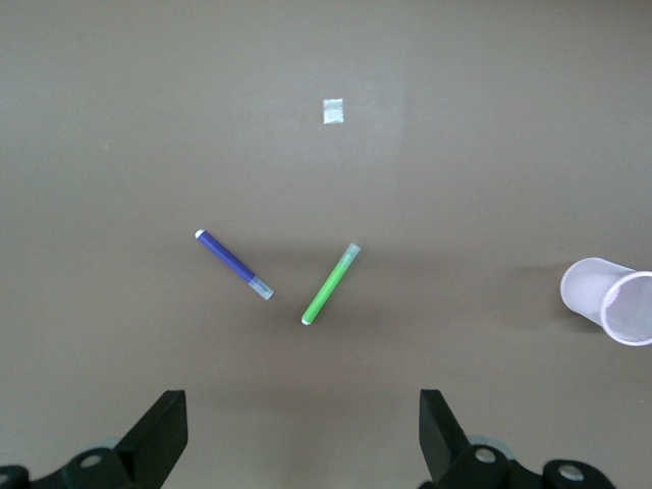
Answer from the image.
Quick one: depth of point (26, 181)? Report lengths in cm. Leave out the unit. 53.1
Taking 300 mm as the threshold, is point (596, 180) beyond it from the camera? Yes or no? Yes
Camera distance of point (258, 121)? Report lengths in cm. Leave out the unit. 51.0
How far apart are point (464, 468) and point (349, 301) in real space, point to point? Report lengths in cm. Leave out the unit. 45.6
